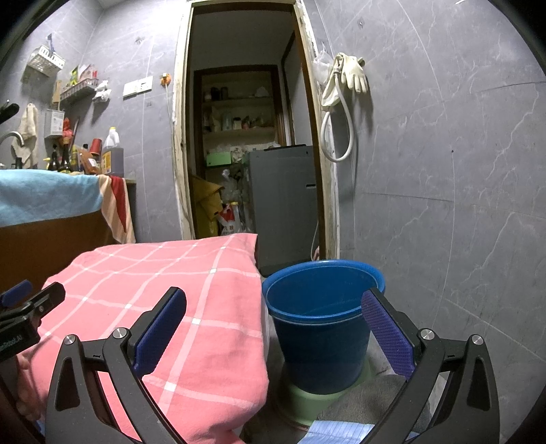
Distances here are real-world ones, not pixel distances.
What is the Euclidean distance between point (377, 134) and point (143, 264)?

The distance is about 906mm.

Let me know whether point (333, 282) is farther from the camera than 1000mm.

no

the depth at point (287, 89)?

Depth: 1823mm.

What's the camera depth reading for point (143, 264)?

389mm or so.

